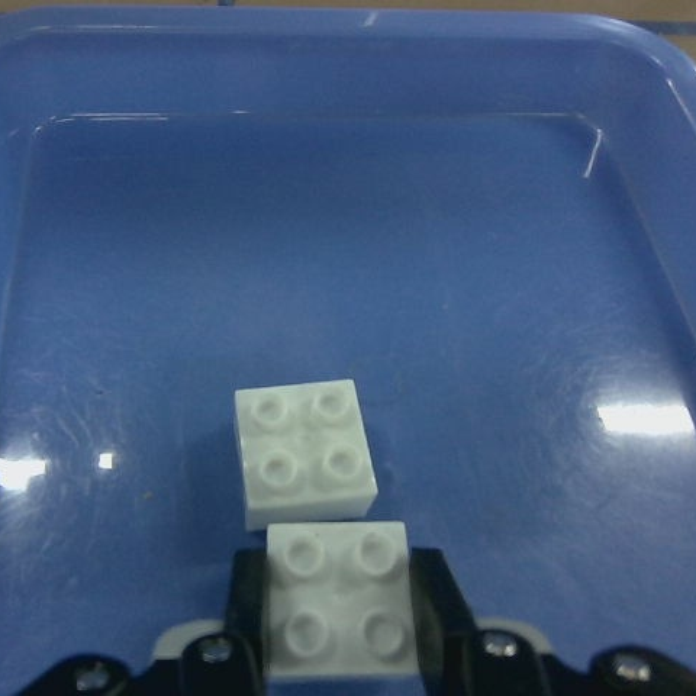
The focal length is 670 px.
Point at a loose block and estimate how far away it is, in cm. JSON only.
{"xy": [303, 451], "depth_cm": 16.8}
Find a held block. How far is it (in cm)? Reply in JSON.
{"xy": [340, 598], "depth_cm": 14.6}
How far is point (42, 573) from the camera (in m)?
0.168
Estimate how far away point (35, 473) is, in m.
0.181
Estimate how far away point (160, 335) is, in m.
0.205
